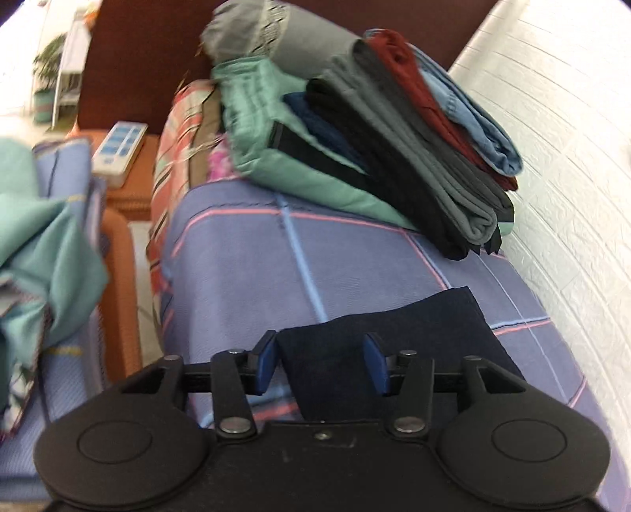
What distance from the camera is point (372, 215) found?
0.30 metres

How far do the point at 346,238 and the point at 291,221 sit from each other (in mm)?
53

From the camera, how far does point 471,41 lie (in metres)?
0.56

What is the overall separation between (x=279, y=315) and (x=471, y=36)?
865mm

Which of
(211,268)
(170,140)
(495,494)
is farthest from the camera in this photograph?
(170,140)

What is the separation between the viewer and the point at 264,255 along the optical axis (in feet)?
0.68

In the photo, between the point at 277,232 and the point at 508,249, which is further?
the point at 508,249

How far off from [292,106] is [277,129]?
7.6 centimetres

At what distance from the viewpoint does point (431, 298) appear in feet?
0.81

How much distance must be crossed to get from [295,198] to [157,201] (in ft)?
0.74

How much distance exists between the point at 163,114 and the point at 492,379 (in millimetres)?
647

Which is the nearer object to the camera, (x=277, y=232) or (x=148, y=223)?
(x=277, y=232)

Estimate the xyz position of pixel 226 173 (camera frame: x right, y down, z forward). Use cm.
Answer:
(-9.5, -8.7, 25.5)

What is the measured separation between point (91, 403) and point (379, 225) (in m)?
0.29

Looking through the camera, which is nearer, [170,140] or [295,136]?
[295,136]

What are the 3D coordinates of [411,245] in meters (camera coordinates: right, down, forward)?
(0.091, -0.024, 0.315)

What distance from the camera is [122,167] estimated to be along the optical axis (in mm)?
359

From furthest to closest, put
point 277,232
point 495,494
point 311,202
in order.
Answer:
point 311,202
point 277,232
point 495,494

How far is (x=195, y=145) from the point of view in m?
0.27

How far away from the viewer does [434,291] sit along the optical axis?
27.6 centimetres

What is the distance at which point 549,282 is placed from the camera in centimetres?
49.2

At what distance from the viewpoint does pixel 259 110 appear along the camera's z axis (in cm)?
24.2

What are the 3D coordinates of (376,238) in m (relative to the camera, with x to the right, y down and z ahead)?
(0.047, -0.028, 0.289)
